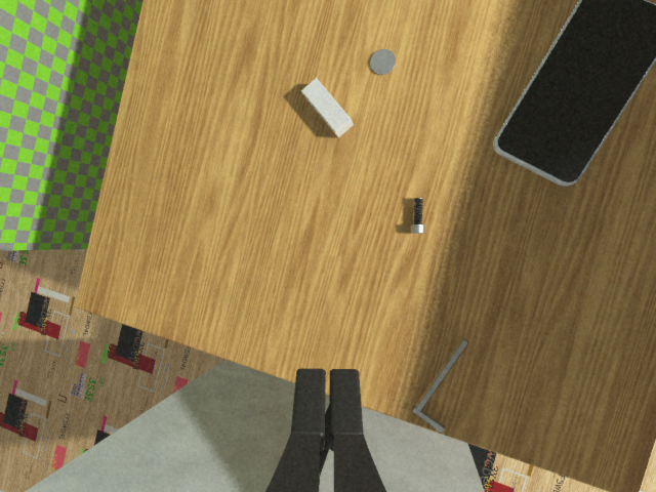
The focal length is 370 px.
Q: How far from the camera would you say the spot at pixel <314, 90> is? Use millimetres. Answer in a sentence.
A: The estimated depth of the spot at pixel <314, 90> from the camera is 321 mm.
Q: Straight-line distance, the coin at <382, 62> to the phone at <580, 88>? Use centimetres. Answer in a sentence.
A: A straight line from the coin at <382, 62> to the phone at <580, 88> would be 15.7 cm long.
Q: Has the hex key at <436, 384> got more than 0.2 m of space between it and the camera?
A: yes
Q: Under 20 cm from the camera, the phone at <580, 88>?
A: no
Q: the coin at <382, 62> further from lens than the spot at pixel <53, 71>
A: no
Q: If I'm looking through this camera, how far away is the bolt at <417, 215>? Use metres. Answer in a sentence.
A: The distance from the camera to the bolt at <417, 215> is 0.313 m.
